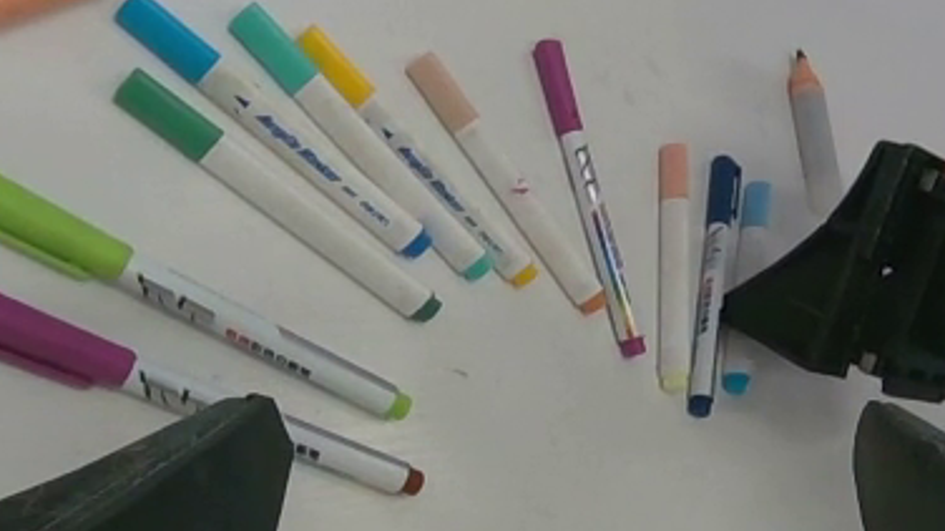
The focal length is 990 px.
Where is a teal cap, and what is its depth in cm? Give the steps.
Location: (260, 33)
Opposite edges: (241, 13), (305, 84)
Apparent size = sqrt((305 - 241)^2 + (84 - 13)^2) = 96 px
True size ≈ 3.0 cm
Depth = focal length * true size / apparent size = 990 * 3.0 / 96 = 30.9 cm
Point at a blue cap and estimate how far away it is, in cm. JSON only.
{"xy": [147, 21], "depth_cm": 29.6}
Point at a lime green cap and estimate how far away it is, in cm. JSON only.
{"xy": [8, 212], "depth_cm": 25.3}
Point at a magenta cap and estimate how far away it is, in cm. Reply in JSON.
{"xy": [8, 330], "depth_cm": 24.6}
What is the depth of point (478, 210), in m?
0.370
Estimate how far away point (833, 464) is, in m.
0.515
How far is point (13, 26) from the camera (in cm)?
27.4
